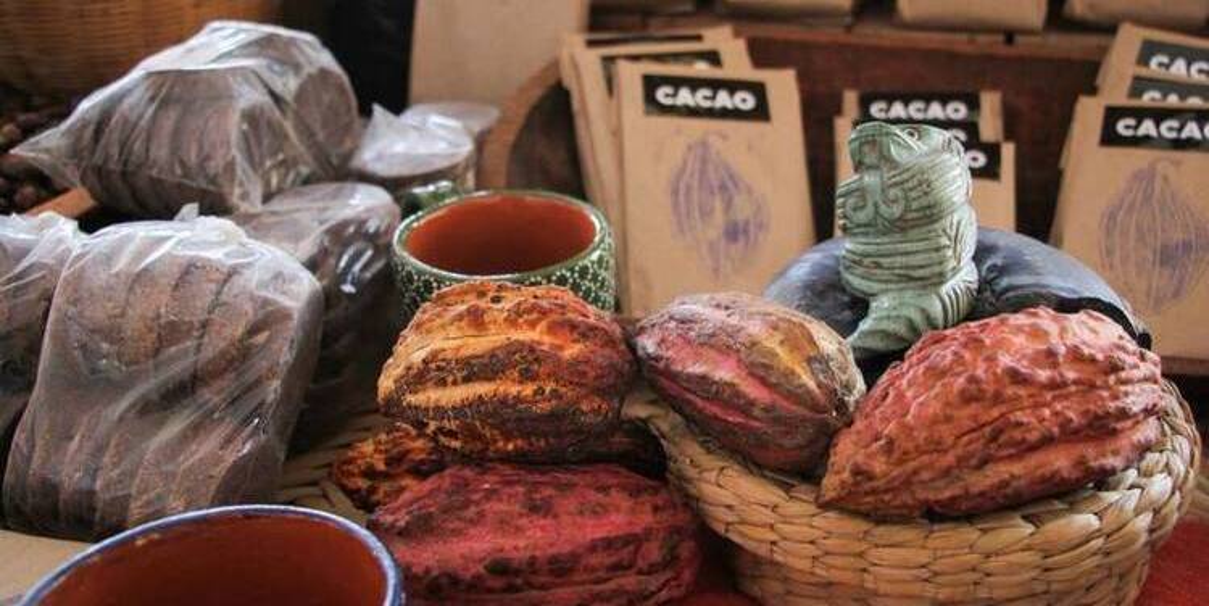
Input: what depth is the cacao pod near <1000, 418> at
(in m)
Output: 0.871 m or so.
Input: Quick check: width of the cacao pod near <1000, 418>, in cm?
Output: Roughly 8.9 cm.
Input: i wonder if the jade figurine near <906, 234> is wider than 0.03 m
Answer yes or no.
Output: Yes.
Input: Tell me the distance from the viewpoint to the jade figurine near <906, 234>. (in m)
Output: Roughly 0.984 m from the viewpoint.
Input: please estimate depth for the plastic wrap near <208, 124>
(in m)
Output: I'd estimate 1.212 m.
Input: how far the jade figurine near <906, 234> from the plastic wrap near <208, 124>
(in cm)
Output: That's roughly 49.0 cm.
